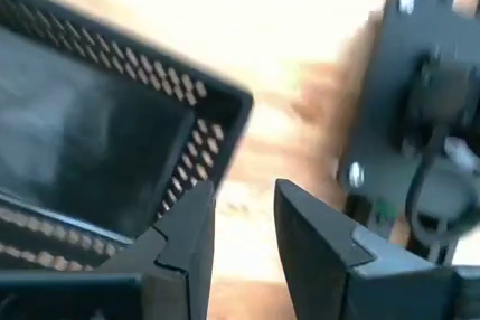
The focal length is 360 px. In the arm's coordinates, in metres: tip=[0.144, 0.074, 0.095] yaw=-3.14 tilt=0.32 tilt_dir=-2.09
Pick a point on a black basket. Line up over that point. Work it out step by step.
Black basket: pixel (39, 131)
Going straight down, the gripper lands at: (204, 153)
Error right in the picture: about -0.090 m
Error up in the picture: about 0.011 m
Picture right, in the arm's axes = (cos(yaw), sin(yaw)) = (cos(-3.14), sin(-3.14)) = (-1.000, -0.002)
Picture up, in the arm's axes = (-sin(yaw), cos(yaw)) = (0.002, -1.000)
Move = error right * picture right + error up * picture up = -0.090 * (-1.000, -0.002) + 0.011 * (0.002, -1.000) = (0.090, -0.011) m
New position = tip + move = (0.144, 0.074) + (0.090, -0.011) = (0.234, 0.063) m
Length of the move = sqrt(0.090^2 + (-0.011)^2) = 0.091 m
Lined up before the move (within 0.02 m)? 0.091 >= 0.02, so no
